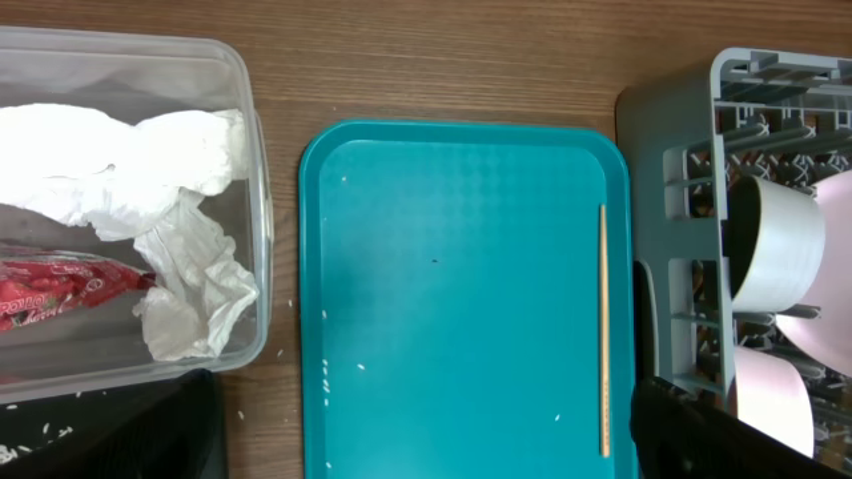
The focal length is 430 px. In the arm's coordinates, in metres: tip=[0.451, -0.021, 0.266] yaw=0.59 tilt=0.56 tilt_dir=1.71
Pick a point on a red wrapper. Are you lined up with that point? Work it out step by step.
Red wrapper: pixel (67, 292)
Where the gripper would land: (337, 294)
Offset right in the picture ≈ -0.157 m
Offset up in the picture ≈ 0.009 m
Picture right, in the arm's axes = (cos(yaw), sin(yaw)) = (cos(0.59), sin(0.59)) = (0.831, 0.556)
Picture up, in the arm's axes = (-sin(yaw), cos(yaw)) = (-0.556, 0.831)
Move = offset right * picture right + offset up * picture up = -0.157 * (0.831, 0.556) + 0.009 * (-0.556, 0.831) = (-0.135, -0.080) m
Goal = tip + move = (0.451, -0.021) + (-0.135, -0.080) = (0.316, -0.101) m
Length of the move = sqrt((-0.135)^2 + (-0.080)^2) = 0.157 m
Lined up (within 0.02 m)? 0.157 >= 0.02, so no
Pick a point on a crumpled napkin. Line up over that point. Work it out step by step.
Crumpled napkin: pixel (121, 165)
Where the gripper would land: (337, 294)
Offset right in the picture ≈ -0.146 m
Offset up in the picture ≈ 0.091 m
Picture right, in the arm's axes = (cos(yaw), sin(yaw)) = (cos(0.59), sin(0.59)) = (0.831, 0.556)
Picture up, in the arm's axes = (-sin(yaw), cos(yaw)) = (-0.556, 0.831)
Move = offset right * picture right + offset up * picture up = -0.146 * (0.831, 0.556) + 0.091 * (-0.556, 0.831) = (-0.172, -0.006) m
Goal = tip + move = (0.451, -0.021) + (-0.172, -0.006) = (0.279, -0.027) m
Length of the move = sqrt((-0.172)^2 + (-0.006)^2) = 0.172 m
Lined up before the move (within 0.02 m)? 0.172 >= 0.02, so no
